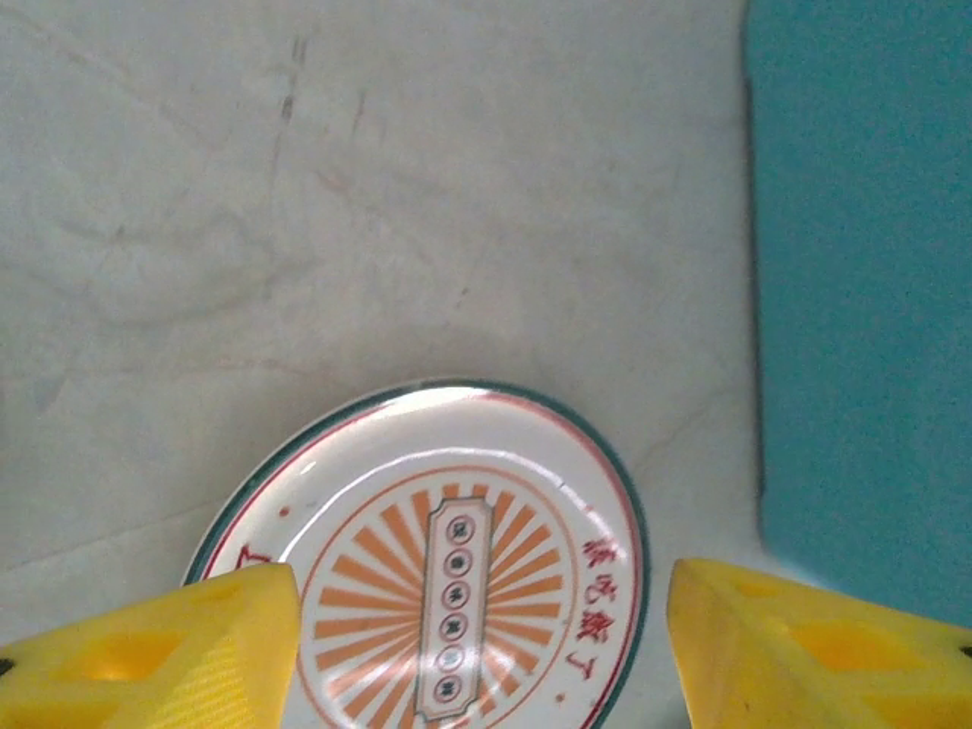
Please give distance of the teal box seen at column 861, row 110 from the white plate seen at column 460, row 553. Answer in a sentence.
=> I get 218 mm.
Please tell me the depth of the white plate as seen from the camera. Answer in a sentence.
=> I'd estimate 228 mm.
